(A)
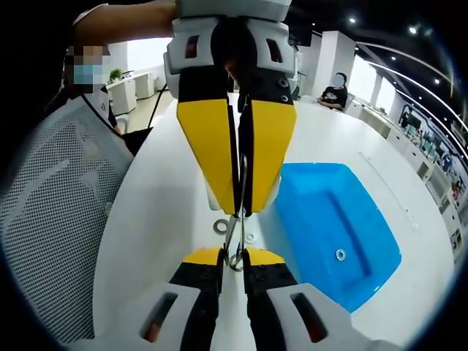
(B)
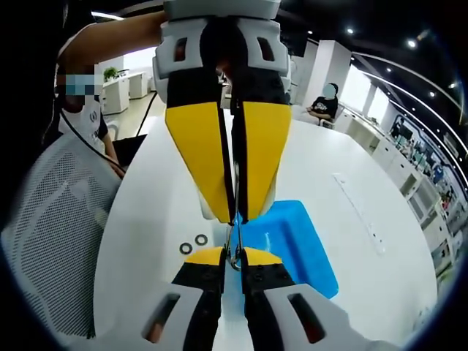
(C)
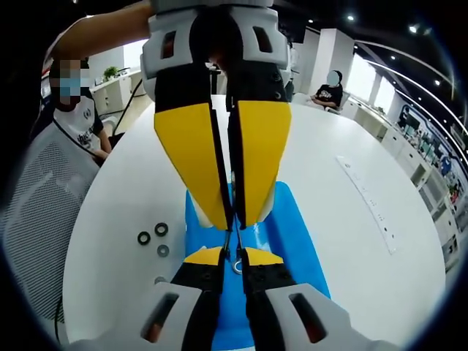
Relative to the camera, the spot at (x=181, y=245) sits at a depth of 168 mm.
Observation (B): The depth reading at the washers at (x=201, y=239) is 220 mm.
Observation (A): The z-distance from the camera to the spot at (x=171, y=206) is 177 mm.
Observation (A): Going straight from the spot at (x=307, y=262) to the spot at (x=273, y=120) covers 125 mm.
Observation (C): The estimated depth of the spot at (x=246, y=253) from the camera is 92 mm.
